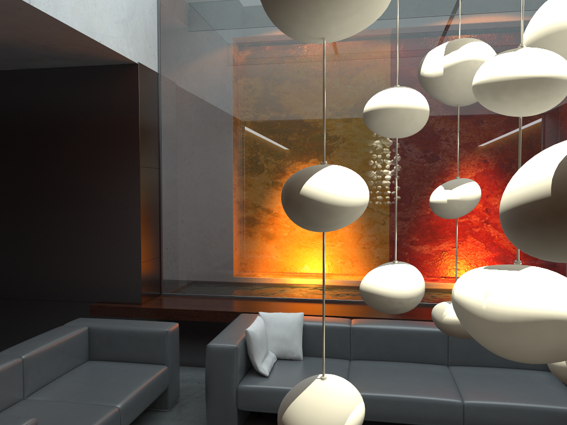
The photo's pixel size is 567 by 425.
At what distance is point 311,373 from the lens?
3623 millimetres

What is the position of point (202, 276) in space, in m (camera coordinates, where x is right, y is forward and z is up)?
(-0.87, 5.31, -0.70)

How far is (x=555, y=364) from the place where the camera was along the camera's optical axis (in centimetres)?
57

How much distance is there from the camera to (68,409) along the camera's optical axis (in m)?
3.03

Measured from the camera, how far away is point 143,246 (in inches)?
195

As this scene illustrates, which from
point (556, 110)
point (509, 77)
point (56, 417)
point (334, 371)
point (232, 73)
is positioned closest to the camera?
point (509, 77)

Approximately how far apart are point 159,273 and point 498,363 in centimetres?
343

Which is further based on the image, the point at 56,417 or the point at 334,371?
the point at 334,371

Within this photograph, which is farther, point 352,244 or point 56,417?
point 352,244

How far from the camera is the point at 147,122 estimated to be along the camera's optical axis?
16.5 feet

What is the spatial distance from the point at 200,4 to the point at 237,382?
3.85m

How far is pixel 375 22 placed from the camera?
488 cm

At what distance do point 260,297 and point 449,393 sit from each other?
7.75 feet

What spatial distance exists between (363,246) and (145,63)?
290cm

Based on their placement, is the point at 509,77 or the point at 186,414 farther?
the point at 186,414

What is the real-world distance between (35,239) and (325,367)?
3333 millimetres

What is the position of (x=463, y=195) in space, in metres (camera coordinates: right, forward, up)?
(0.26, 0.72, 0.03)

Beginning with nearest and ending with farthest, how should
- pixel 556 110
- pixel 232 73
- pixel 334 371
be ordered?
1. pixel 334 371
2. pixel 556 110
3. pixel 232 73

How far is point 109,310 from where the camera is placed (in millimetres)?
4886

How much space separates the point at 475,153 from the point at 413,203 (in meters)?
0.76

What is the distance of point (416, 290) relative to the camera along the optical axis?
0.57m

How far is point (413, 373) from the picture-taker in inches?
143

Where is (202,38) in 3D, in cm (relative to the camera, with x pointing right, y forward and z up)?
(-85, 520, 184)
